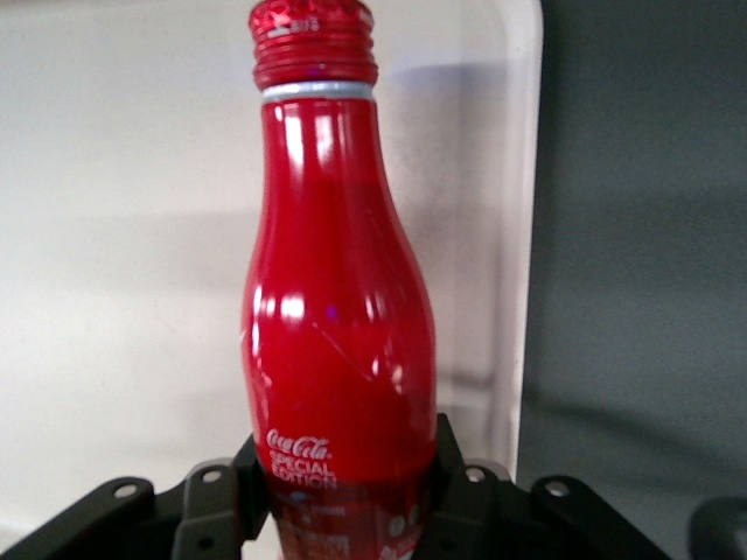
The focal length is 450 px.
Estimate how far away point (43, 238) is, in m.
0.20
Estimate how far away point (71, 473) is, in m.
0.23
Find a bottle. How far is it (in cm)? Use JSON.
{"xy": [339, 352], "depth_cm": 9.1}
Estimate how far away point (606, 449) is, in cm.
16.3
